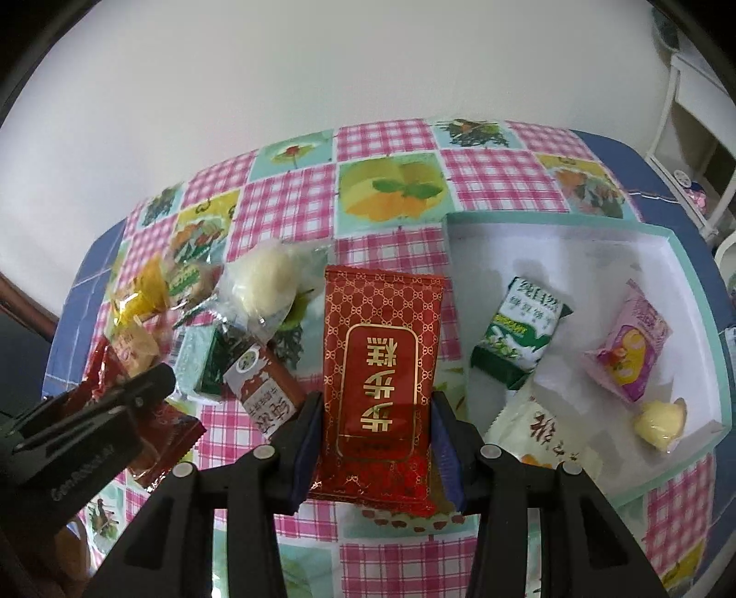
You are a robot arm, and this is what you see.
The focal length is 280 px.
What is the true 3D distance from point (203, 265) to the patterned red packet @ (380, 368)? Not visible? Then just say 'n/a'.
Answer:
240mm.
Find the tablecloth and give the pixel. Not visible? Then just say 'n/a'.
Answer:
(391, 561)
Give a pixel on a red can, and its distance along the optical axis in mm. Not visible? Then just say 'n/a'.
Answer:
n/a
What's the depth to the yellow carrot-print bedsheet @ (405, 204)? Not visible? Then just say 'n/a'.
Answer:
n/a
